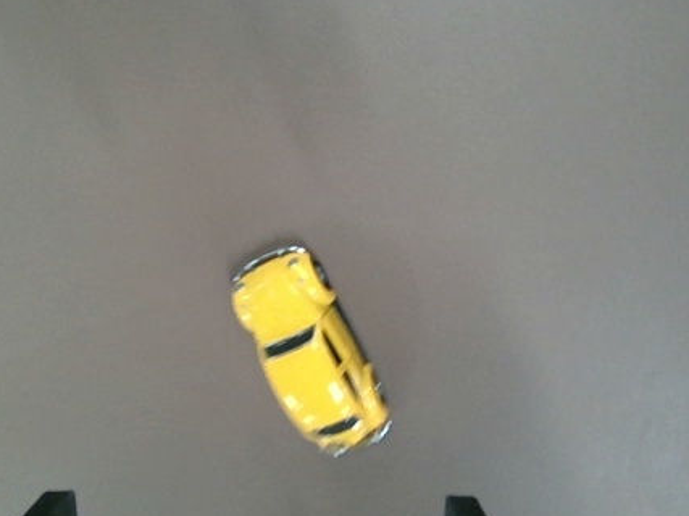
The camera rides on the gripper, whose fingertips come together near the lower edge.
The estimated depth of the yellow beetle car from the camera is 30 centimeters.
Laterally, the yellow beetle car lies away from the gripper tips by 2 centimeters to the right.
